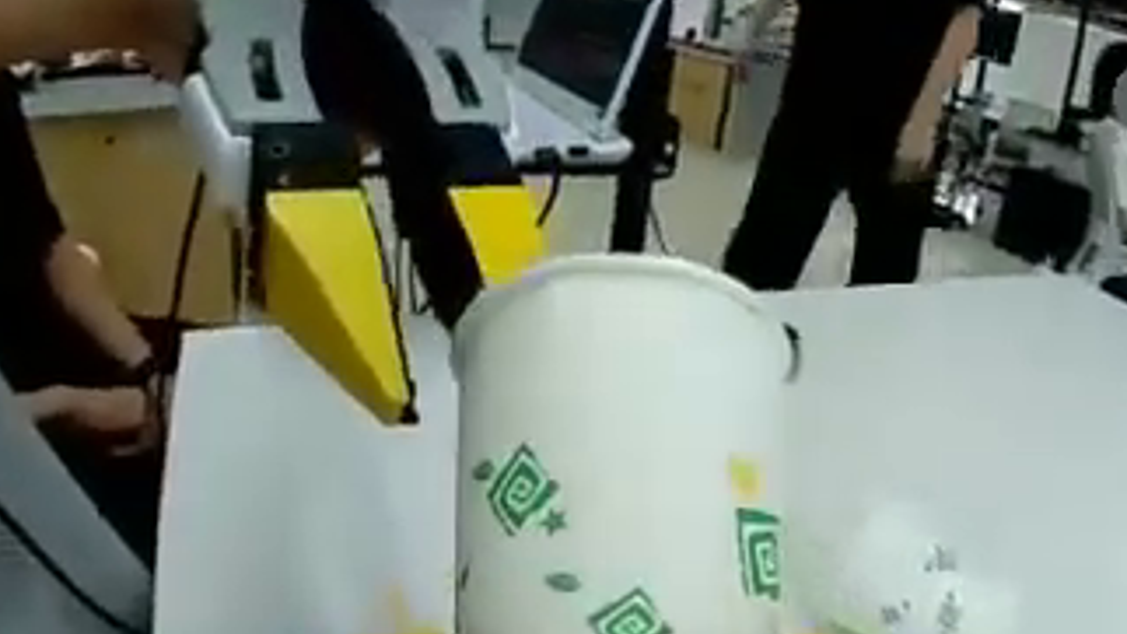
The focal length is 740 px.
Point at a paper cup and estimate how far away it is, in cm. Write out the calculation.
Location: (624, 383)
Endpoints: (460, 518), (778, 518)
Size in the image = 778 - 460 = 318 px
Actual size: about 4.9 cm
Distance from the camera = focal length * actual size / size in the image = 740 * 4.9 / 318 = 11.4 cm
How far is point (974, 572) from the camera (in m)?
0.372
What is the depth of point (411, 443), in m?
0.428
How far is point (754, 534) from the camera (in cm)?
10.6
